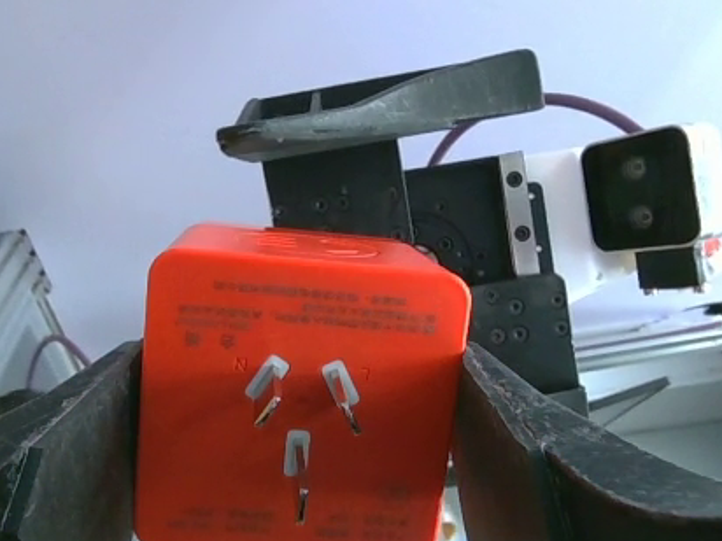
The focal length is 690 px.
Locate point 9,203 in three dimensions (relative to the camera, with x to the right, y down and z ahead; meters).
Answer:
(-0.402, -0.076, 0.762)

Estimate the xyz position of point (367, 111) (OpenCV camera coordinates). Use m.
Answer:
(0.002, -0.047, 0.203)

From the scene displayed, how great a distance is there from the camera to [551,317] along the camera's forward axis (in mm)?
252

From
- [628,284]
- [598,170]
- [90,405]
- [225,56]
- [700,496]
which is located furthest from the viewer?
[628,284]

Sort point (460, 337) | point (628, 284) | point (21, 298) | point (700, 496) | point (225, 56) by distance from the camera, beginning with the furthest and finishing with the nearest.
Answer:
1. point (628, 284)
2. point (21, 298)
3. point (225, 56)
4. point (460, 337)
5. point (700, 496)

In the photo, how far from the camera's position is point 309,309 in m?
0.122

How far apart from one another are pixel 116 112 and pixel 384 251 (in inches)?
25.40

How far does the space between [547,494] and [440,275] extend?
0.052m

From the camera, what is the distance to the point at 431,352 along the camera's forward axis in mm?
127

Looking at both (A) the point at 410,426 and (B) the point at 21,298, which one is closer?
(A) the point at 410,426

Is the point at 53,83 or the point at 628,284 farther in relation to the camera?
the point at 628,284

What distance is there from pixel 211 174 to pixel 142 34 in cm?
16.4

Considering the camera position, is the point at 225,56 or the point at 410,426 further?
the point at 225,56

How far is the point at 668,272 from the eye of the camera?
254 mm

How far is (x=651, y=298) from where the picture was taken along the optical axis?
0.886 meters

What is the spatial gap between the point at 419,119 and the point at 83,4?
55.6 cm

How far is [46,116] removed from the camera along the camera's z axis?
2.323 ft

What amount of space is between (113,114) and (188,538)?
2.185 ft

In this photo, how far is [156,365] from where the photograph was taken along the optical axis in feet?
0.394

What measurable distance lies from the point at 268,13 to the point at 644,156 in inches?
19.75

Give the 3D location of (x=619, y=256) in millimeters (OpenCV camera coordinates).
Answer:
(98, -5, 266)

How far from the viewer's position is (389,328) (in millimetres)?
125

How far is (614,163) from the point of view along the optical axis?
25.9cm
